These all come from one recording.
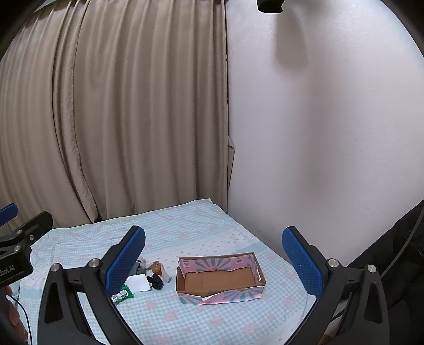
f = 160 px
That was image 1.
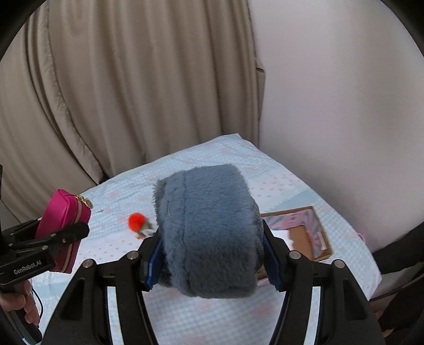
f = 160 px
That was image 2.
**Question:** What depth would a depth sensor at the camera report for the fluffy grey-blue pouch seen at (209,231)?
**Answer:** approximately 7.8 centimetres

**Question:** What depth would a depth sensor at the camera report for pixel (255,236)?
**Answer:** approximately 7.8 centimetres

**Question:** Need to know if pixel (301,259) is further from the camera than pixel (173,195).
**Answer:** no

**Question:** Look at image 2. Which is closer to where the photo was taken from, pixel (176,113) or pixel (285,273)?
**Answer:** pixel (285,273)

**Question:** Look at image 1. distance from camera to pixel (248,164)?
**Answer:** approximately 100.4 centimetres

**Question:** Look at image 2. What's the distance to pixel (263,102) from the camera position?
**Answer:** approximately 83.4 centimetres

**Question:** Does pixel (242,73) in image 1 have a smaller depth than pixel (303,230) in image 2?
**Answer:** no

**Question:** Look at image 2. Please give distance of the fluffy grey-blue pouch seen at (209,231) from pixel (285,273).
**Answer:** approximately 4.4 centimetres

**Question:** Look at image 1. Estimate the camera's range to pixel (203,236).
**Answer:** approximately 85.7 centimetres

